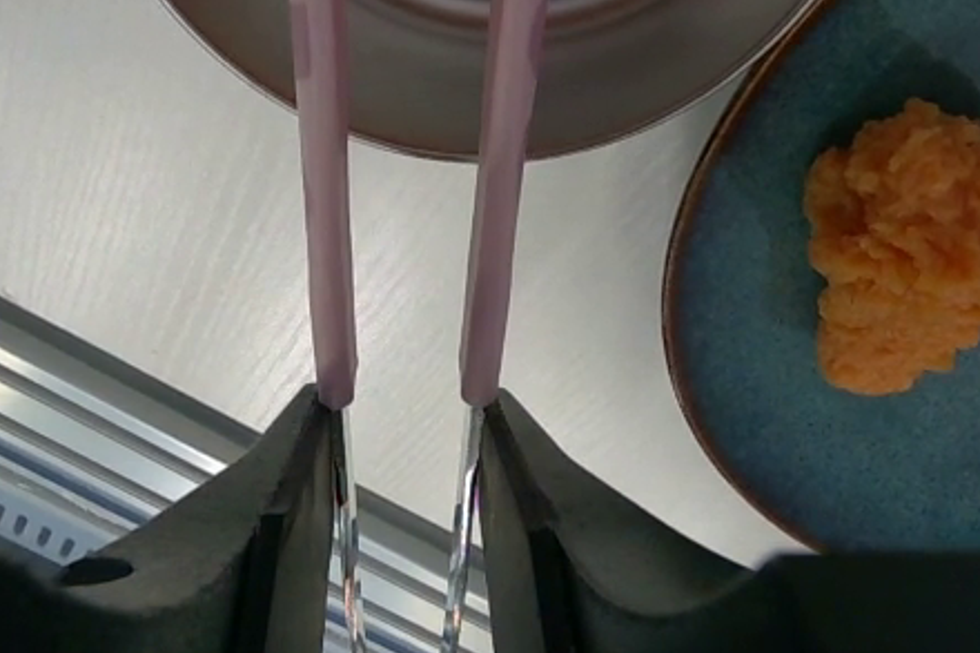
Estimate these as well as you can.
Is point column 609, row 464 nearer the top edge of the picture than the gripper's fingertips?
No
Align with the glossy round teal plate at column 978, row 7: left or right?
Right
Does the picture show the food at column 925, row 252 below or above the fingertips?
Above
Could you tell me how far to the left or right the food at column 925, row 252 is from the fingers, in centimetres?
8.6 cm to the right
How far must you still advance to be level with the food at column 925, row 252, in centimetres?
1.5 cm
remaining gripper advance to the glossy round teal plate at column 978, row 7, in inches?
1.9 in
